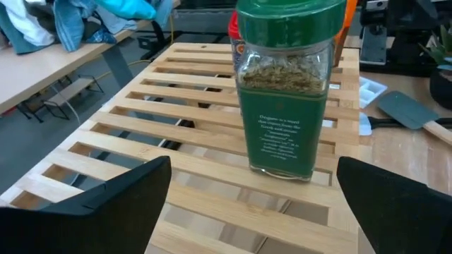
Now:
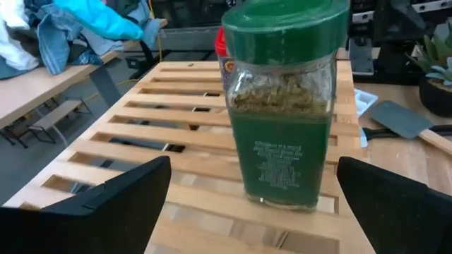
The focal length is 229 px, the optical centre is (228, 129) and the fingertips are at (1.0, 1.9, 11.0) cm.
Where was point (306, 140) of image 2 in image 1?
[303, 115]
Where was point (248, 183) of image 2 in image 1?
[252, 153]
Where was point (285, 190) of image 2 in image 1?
[284, 161]
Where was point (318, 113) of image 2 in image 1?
[314, 91]
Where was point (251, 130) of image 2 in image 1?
[256, 104]
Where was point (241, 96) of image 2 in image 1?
[250, 74]
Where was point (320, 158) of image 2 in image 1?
[315, 131]
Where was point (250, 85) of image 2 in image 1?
[257, 65]
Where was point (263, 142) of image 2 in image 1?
[266, 116]
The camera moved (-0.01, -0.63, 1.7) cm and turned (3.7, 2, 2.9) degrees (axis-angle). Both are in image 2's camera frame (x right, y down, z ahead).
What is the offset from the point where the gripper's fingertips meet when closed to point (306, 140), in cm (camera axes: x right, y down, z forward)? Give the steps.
Same point in image 1: (303, 115)
Lens distortion: small
Without the rotation = (303, 115) rotated by (-3.7, -2, -2.9) degrees = (294, 126)
Parallax in y = 126 - 140 = -14 px
Pixels from centre = 126 - 129 = -3 px
Depth = (focal length * move down - pixels from centre * move ahead) / parallax = (229 * (-0.63) - (-3) * 1.7) / (-14) = (-144.27 - (-5.1)) / (-14) = -139.17 / (-14) = 9.9 cm
Right of the camera = (x - centre x) * depth / focal length = (306 - 228) * 9.9 / 229 = 3.4 cm
Down from the camera = (y - centre y) * depth / focal length = (140 - 129) * 9.9 / 229 = 0.5 cm
Offset = (right, down, depth) - fingertips = (3.4, 0.5, 9.9) - (1.0, 1.9, 11.0) = (2.4, -1.4, -1.1) cm
Would the fingertips close on that exact spot? maybe
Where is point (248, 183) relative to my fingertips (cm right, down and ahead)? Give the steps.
Same point in image 1: (252, 153)
Lens distortion: small
Without the rotation = (252, 153) rotated by (-3.7, -2, -2.9) degrees = (246, 167)
Parallax in y = 167 - 183 = -16 px
Pixels from centre = 167 - 129 = 38 px
Depth = (focal length * move down - pixels from centre * move ahead) / parallax = (229 * (-0.63) - 38 * 1.7) / (-16) = (-144.27 - 64.6) / (-16) = -208.87 / (-16) = 13.1 cm
Right of the camera = (x - centre x) * depth / focal length = (248 - 228) * 13.1 / 229 = 1.1 cm
Down from the camera = (y - centre y) * depth / focal length = (183 - 129) * 13.1 / 229 = 3.1 cm
Offset = (right, down, depth) - fingertips = (1.1, 3.1, 13.1) - (1.0, 1.9, 11.0) = (0.1, 1.2, 2.1) cm
Would the fingertips close on that exact spot? no
